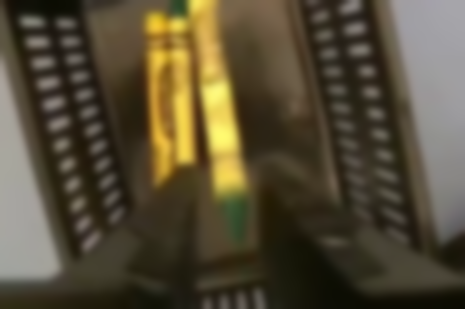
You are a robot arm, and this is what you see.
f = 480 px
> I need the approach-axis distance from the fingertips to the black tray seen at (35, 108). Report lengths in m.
0.039 m
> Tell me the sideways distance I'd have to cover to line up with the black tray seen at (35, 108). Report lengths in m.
left: 0.057 m
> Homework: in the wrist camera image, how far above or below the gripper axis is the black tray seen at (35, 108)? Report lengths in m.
up: 0.005 m
